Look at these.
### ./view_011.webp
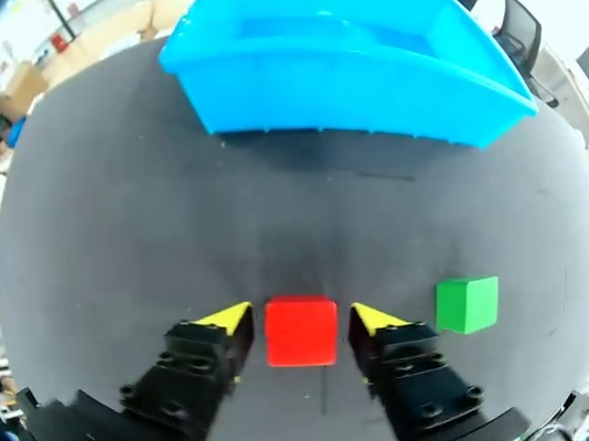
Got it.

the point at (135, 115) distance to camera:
14.3 centimeters.
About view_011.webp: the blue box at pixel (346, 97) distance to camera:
11.0 centimeters.
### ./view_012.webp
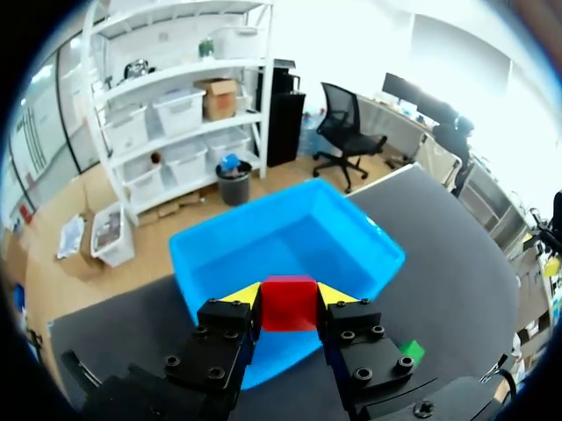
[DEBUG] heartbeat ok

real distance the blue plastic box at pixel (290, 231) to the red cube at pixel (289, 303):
18.4 centimeters.
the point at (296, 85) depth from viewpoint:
136.1 centimeters.
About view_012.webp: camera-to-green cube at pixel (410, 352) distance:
14.2 centimeters.
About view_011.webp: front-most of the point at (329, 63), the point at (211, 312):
The point at (329, 63).
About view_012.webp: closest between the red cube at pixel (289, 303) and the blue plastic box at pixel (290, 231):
The red cube.
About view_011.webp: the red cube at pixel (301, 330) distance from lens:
8.9 centimeters.
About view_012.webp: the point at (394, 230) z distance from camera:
32.1 centimeters.
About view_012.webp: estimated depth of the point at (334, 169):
176.2 centimeters.
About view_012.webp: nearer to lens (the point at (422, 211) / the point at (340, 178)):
The point at (422, 211).
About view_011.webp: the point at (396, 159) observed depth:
13.9 centimeters.
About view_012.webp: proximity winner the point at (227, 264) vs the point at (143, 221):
The point at (227, 264).
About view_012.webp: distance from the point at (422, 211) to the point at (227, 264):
44.6 centimeters.
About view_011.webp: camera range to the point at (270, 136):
14.0 centimeters.
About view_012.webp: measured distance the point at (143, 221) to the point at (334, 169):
174.4 centimeters.
